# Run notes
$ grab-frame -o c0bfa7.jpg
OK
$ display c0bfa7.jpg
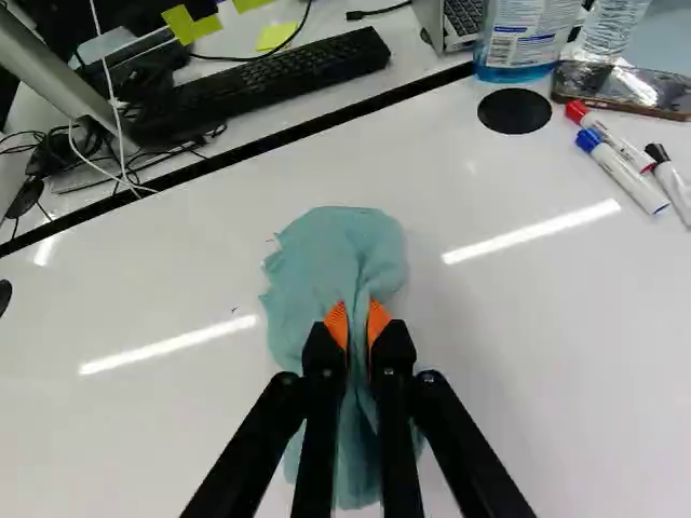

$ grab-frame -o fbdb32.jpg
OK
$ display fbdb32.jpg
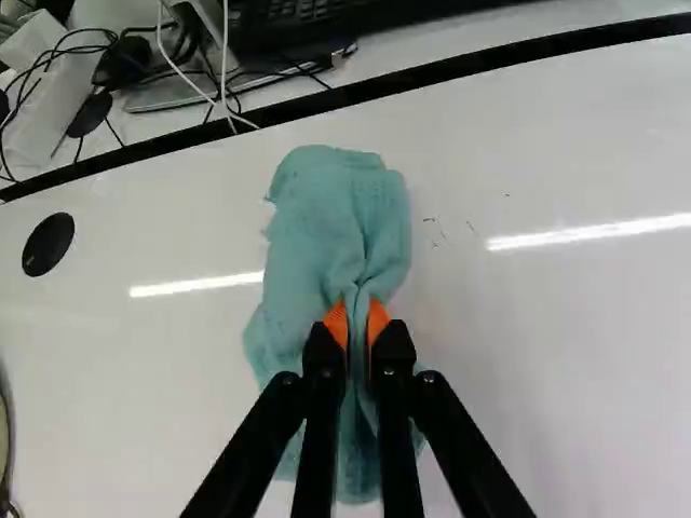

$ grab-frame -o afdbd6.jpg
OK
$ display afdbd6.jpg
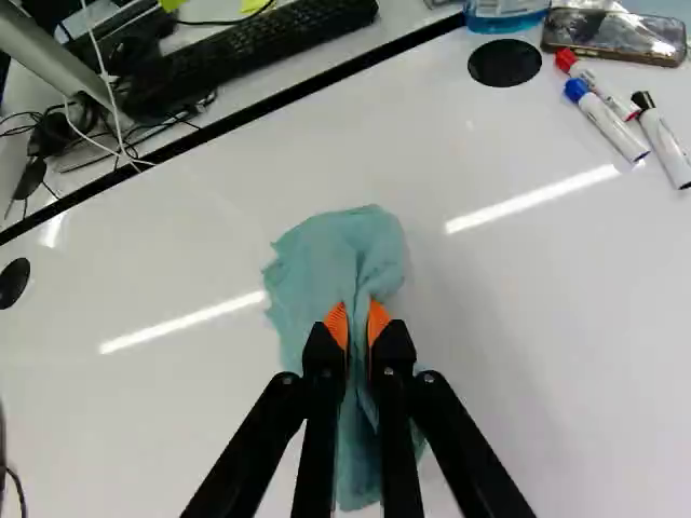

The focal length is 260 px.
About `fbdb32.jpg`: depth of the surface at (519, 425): 6.8 in
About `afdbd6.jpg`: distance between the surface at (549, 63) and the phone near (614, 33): 3.4 in
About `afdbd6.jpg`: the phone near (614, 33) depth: 11.9 in
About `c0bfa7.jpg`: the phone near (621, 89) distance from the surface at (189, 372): 24.4 in
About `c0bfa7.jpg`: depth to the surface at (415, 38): 17.4 in
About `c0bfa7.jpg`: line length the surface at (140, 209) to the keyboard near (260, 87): 10.6 in
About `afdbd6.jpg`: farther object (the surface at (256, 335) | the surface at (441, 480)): The surface at (256, 335)
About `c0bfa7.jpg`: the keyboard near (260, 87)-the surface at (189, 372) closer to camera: The surface at (189, 372)
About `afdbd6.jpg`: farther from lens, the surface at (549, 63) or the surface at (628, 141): The surface at (549, 63)
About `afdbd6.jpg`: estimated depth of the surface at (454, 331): 9.8 in
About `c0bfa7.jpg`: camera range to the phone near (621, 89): 12.3 in
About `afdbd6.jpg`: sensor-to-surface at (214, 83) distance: 16.7 in
